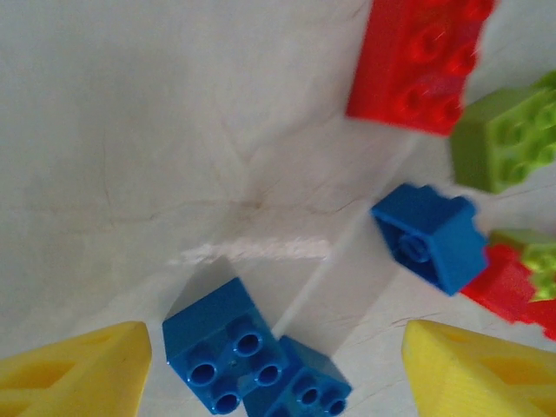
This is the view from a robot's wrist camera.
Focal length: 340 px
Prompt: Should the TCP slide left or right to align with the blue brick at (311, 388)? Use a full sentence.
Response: To bring the tool in line with the blue brick at (311, 388), nudge it right.

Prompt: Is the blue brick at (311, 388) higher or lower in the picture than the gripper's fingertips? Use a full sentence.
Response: In the picture, the blue brick at (311, 388) appears lower than the gripper's fingertips.

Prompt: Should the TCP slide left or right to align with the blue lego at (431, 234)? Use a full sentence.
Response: To bring the tool in line with the blue lego at (431, 234), nudge it right.

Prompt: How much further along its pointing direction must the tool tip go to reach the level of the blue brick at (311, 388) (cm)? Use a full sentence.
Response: The approach-axis offset between the TCP and the blue brick at (311, 388) is 1.4cm.

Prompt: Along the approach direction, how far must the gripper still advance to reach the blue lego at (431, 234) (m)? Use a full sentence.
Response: The remaining forward travel before the fingers are even with the blue lego at (431, 234) is 0.028m.

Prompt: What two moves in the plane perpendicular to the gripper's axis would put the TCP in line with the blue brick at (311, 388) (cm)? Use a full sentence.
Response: The in-plane displacement from the gripper axis to the blue brick at (311, 388) amounts to 1.3cm to the right and 4.1cm down.

